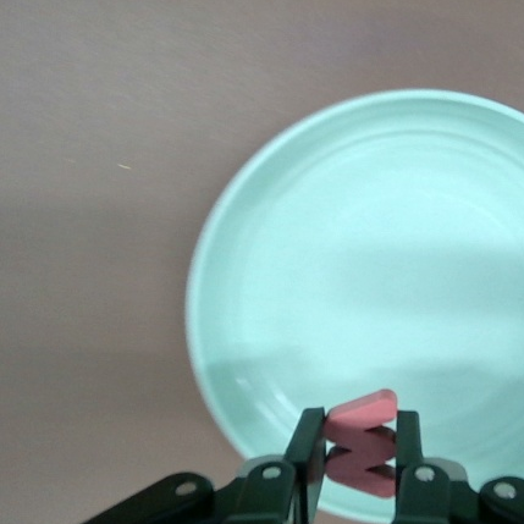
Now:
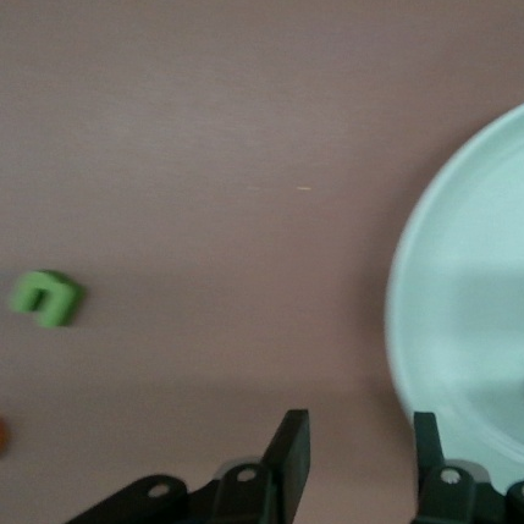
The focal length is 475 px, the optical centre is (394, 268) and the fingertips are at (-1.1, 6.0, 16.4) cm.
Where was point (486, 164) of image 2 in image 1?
[298, 155]
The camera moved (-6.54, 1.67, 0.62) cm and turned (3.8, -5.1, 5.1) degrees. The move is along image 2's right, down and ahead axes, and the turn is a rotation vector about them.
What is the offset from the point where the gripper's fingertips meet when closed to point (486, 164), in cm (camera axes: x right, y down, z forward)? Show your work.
Same point in image 1: (298, 155)
Lens distortion: small
Without the rotation = (298, 155) rotated by (-3.8, 5.1, -5.1) degrees = (334, 196)
Disparity in x = 334 - 486 = -152 px
Pixels from centre = 334 - 394 = -60 px
Depth = (focal length * move right - pixels from centre * move ahead) / disparity = (475 * (-6.54) - (-60) * 0.62) / (-152) = (-3106.5 - (-37.2)) / (-152) = -3069.3 / (-152) = 20.2 cm
Right of the camera = (x - centre x) * depth / focal length = (486 - 394) * 20.2 / 475 = 3.9 cm
Down from the camera = (y - centre y) * depth / focal length = (164 - 268) * 20.2 / 475 = -4.4 cm
Offset = (right, down, depth) - fingertips = (3.9, -4.4, 20.2) - (-1.1, 6.0, 16.4) = (5.0, -10.4, 3.8) cm
Would the fingertips close on that exact spot? no
